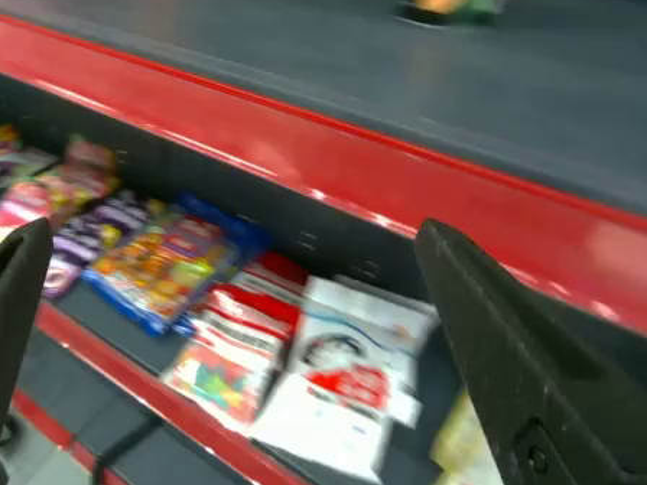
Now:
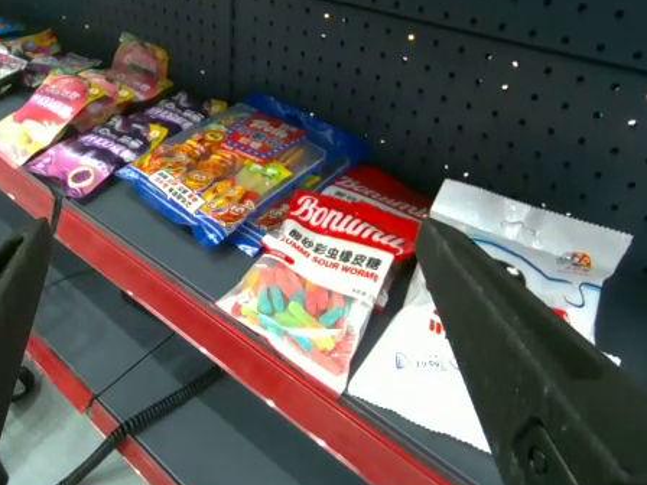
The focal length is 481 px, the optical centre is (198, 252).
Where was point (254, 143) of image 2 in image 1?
[185, 243]
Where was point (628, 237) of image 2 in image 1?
[424, 316]
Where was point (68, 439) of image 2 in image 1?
[51, 473]
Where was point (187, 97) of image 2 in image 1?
[131, 194]
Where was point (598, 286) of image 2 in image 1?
[408, 352]
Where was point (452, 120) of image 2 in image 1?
[322, 225]
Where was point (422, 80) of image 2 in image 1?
[299, 197]
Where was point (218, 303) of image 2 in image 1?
[162, 377]
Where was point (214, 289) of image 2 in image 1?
[160, 366]
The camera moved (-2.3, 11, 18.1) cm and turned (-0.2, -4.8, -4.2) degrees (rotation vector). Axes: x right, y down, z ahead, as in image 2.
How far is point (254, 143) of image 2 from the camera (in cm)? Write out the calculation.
In image 1: (185, 243)
Lens distortion: small
Corrected for the turn = (185, 243) rotated by (0.2, 4.8, 4.2) degrees = (226, 242)
Parallax in y = 242 − 143 = 99 px
Pixels from centre = 242 − 252 = -10 px
Depth = (focal length × move down − pixels from centre × move ahead) ÷ parallax = (481 × 11 − (-10) × 18.1) ÷ 99 = (5291 − (-181)) ÷ 99 = 5472 ÷ 99 = 55.3 cm
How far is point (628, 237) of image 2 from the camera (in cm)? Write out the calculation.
In image 1: (424, 316)
Lens distortion: small
Corrected for the turn = (424, 316) rotated by (0.2, 4.8, 4.2) degrees = (470, 336)
Parallax in x = 470 − 628 = -158 px
Pixels from centre = 470 − 198 = 272 px
Depth = (focal length × move right − pixels from centre × move ahead) ÷ parallax = (481 × (-2.3) − 272 × 18.1) ÷ (-158) = (-1106.3 − 4923.2) ÷ (-158) = -6029.5 ÷ (-158) = 38.2 cm
